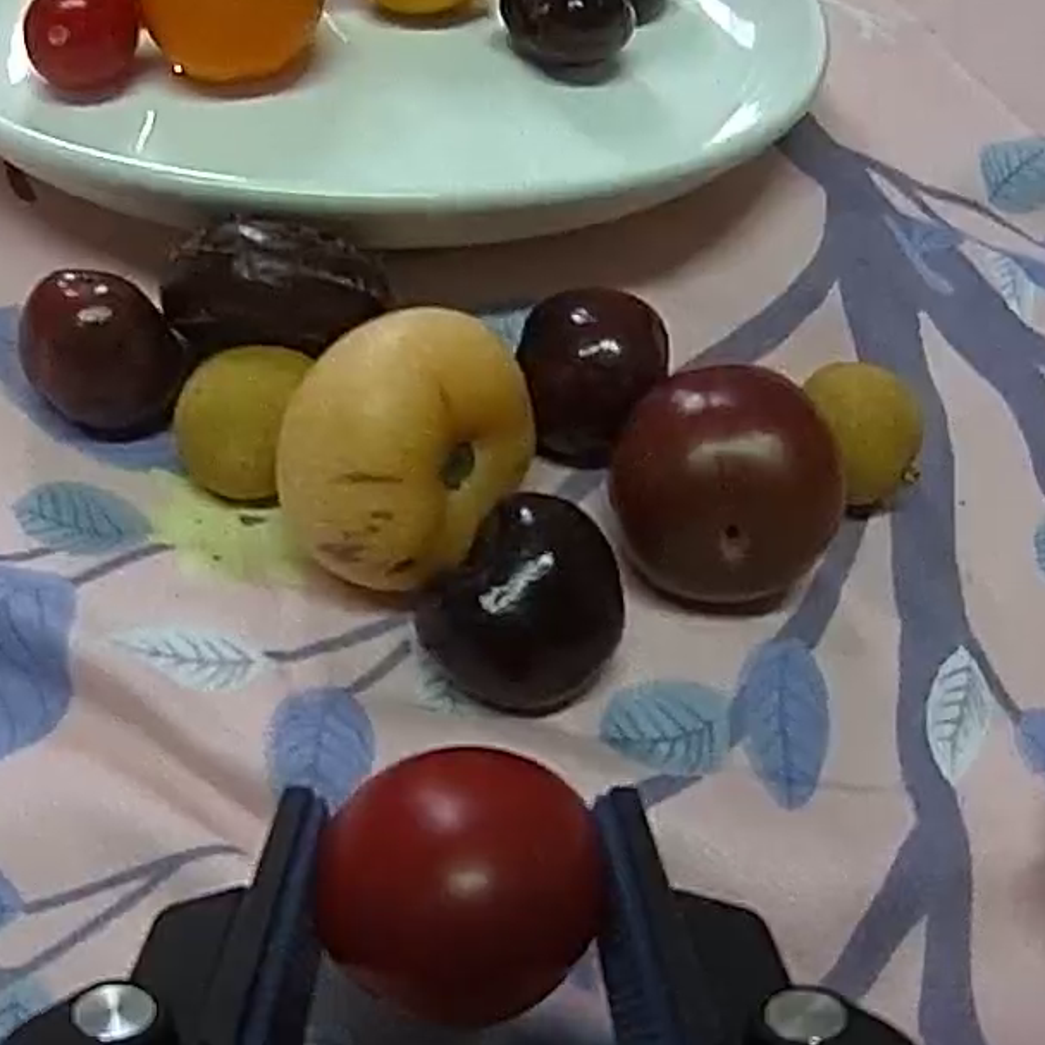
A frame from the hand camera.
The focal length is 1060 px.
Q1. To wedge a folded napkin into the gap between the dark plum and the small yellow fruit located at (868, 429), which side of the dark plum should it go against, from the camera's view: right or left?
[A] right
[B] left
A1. A

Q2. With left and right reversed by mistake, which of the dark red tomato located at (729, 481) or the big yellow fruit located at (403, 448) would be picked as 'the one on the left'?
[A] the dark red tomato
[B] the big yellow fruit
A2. A

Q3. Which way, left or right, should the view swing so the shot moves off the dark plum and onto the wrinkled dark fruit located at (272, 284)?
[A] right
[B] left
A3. B

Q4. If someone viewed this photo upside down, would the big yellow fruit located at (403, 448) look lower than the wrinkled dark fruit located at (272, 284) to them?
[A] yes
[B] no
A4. B

